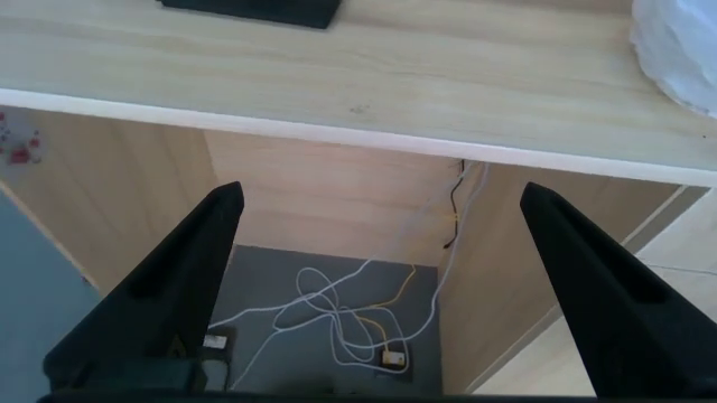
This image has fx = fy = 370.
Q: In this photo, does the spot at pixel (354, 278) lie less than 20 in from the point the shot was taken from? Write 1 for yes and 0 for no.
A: 0
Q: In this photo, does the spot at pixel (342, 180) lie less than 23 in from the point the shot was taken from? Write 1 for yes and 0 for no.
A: 0
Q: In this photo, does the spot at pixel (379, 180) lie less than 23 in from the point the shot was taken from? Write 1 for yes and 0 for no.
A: 0
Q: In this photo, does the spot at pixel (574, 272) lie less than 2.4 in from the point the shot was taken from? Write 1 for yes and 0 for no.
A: 0
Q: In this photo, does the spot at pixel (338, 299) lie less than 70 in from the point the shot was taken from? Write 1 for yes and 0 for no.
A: 1
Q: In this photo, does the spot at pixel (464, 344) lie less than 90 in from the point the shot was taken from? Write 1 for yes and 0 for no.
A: 1
